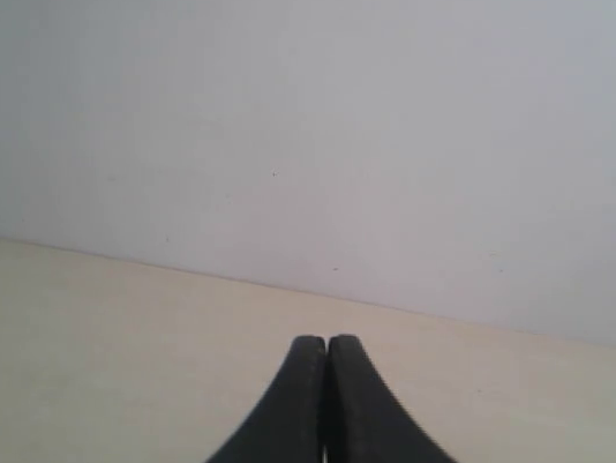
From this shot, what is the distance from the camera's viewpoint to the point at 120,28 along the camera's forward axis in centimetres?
73.2

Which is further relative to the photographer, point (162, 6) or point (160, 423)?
point (162, 6)

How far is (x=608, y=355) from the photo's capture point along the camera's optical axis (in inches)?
28.80

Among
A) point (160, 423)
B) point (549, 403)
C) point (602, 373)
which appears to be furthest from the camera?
point (602, 373)

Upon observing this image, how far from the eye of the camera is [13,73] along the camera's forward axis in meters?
0.790

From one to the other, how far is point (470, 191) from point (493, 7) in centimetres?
21.6

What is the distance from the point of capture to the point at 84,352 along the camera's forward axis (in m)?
0.648

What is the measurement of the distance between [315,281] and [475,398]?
0.281 meters

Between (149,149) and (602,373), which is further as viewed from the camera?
(149,149)

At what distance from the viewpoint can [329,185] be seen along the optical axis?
752 millimetres

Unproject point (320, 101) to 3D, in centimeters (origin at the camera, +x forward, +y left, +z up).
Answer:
(71.1, -1.5, 16.4)

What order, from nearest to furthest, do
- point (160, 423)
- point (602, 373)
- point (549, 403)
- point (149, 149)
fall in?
point (160, 423), point (549, 403), point (602, 373), point (149, 149)

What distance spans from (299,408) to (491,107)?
0.643 m

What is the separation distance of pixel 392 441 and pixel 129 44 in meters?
0.752

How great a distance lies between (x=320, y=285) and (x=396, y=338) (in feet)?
0.475

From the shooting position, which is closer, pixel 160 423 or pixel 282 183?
pixel 160 423

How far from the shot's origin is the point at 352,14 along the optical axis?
661 millimetres

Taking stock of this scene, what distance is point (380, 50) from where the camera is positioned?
670 millimetres

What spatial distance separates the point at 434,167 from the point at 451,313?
0.692 ft

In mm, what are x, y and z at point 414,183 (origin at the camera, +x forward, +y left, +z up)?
(725, -137, 62)

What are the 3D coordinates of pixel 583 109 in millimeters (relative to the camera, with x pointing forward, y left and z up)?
(644, -315, 140)

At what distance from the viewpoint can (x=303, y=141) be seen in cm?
73.7

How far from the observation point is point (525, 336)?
2.486 ft
